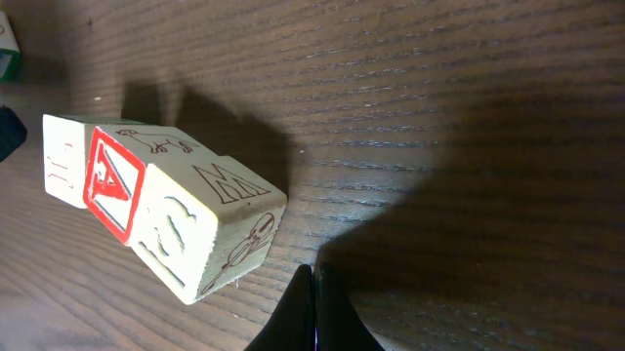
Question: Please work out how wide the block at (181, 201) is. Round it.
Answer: About 4cm.

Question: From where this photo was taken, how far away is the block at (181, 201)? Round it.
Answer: About 8cm.

